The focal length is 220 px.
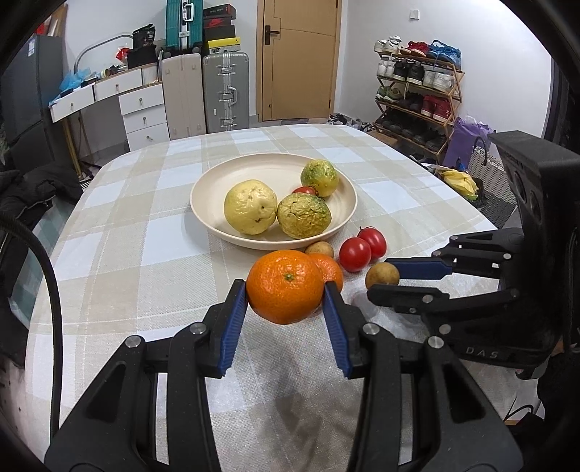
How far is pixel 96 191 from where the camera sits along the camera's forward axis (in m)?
0.29

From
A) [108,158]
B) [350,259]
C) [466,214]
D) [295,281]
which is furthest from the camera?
[108,158]

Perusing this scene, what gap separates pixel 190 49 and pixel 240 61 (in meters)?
0.39

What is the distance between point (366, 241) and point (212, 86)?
1.58 metres

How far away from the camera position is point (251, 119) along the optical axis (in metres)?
2.07

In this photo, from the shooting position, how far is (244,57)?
3.960ft

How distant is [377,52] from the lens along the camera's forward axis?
118.5 cm

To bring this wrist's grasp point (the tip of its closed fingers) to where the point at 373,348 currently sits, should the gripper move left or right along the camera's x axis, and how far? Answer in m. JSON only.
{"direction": "right", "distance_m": 0.030}

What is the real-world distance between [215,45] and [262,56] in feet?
2.39

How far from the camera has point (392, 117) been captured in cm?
146.3

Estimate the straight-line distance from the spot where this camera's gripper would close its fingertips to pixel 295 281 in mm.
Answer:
35

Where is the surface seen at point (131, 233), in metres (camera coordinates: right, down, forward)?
(-0.179, 0.006, 0.216)

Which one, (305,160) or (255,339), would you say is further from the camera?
(305,160)

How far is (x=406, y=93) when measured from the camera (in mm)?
1210

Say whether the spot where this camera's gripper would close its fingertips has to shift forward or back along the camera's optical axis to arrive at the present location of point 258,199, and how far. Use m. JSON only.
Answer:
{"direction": "forward", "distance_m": 0.057}

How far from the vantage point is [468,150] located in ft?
2.70

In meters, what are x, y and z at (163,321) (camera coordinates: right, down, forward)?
(-0.095, 0.073, 0.145)

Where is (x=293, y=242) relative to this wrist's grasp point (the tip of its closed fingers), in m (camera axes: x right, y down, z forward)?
(0.007, -0.024, 0.050)

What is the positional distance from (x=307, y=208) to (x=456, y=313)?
14.3 cm

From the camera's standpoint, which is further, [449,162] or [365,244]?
[449,162]

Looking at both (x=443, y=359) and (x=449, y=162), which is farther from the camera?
(x=449, y=162)

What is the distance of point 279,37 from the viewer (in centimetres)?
159.5

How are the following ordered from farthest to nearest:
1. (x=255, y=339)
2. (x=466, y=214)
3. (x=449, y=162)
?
(x=449, y=162), (x=466, y=214), (x=255, y=339)

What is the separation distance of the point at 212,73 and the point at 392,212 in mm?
1545

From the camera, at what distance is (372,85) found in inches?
69.10

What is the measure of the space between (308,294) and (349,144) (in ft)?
1.44

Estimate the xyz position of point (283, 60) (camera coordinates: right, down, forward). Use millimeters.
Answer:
(-10, -1691, 1781)
